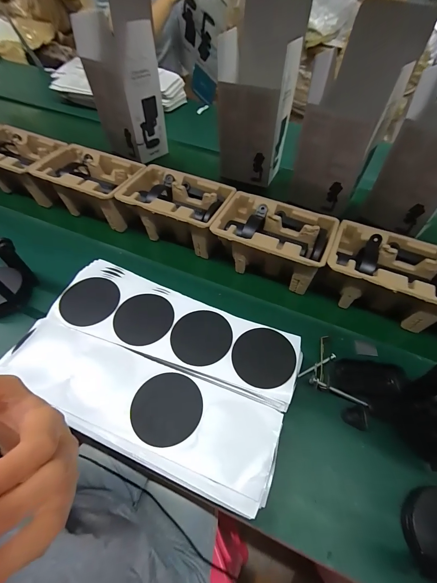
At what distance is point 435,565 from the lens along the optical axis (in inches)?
10.87

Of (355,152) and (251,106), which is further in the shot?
(251,106)

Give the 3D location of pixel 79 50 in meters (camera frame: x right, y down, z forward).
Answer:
(-0.357, -0.616, 0.754)

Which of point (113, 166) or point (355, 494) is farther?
point (113, 166)

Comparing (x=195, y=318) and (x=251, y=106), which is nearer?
(x=195, y=318)

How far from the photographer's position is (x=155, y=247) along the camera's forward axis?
0.655 meters

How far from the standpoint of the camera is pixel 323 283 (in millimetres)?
604

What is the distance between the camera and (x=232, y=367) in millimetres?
384

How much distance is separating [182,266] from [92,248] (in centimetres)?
22.0

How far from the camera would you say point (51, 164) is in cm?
69.7

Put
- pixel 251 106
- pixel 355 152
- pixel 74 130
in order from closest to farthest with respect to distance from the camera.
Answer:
pixel 355 152 → pixel 251 106 → pixel 74 130

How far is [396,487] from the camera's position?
341 mm

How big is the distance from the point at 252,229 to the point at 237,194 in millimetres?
92

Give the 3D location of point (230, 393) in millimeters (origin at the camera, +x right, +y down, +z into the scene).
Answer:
(17, 145, 363)

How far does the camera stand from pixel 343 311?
535 mm

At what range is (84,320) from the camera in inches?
17.09

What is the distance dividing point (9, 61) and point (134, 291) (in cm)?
173.4

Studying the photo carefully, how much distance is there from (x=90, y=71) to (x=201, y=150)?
1.134 feet

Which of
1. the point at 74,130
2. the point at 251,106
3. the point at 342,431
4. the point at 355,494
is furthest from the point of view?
the point at 74,130

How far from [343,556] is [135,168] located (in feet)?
2.585

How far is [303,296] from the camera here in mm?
556

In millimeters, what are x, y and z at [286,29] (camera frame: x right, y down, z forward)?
(152, -573, 628)

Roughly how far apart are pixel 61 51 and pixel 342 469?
2.316 meters
